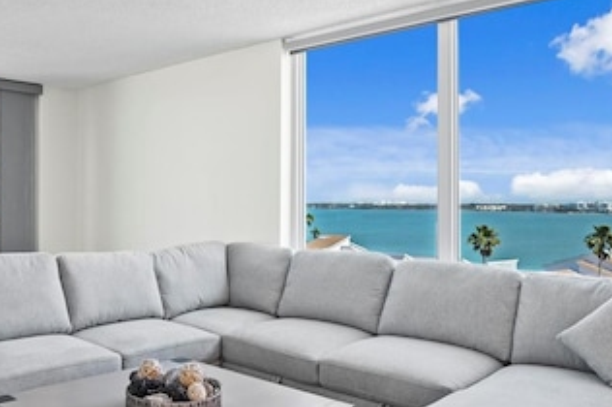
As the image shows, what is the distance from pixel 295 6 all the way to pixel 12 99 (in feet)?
11.3

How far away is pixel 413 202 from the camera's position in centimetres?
426

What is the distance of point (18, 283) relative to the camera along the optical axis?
317 centimetres

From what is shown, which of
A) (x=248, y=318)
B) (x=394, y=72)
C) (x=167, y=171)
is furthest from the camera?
(x=167, y=171)

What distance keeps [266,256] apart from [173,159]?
1.70 metres

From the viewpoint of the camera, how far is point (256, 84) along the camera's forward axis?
479cm

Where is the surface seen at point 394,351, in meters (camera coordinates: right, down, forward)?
(0.41, 0.72, 3.08)

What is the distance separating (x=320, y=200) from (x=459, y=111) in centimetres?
126

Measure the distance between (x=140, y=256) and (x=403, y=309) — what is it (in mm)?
1679

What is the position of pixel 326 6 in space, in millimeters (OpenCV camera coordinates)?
(111, -1218, 3866)

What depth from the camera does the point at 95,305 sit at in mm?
3499

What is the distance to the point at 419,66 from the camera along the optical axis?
4.28 metres

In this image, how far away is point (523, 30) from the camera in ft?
13.2

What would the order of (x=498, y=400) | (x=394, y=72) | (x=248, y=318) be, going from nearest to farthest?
(x=498, y=400), (x=248, y=318), (x=394, y=72)

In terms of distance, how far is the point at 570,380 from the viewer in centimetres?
270

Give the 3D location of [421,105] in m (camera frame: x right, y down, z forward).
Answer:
(0.75, -0.66, 4.27)

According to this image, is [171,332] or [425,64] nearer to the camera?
[171,332]

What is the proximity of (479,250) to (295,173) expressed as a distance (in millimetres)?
1460

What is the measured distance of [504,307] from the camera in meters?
3.21

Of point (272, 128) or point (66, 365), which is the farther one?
point (272, 128)

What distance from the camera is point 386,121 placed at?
15.0 feet

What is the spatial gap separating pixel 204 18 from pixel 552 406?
9.77 ft

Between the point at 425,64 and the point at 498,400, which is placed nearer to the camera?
the point at 498,400
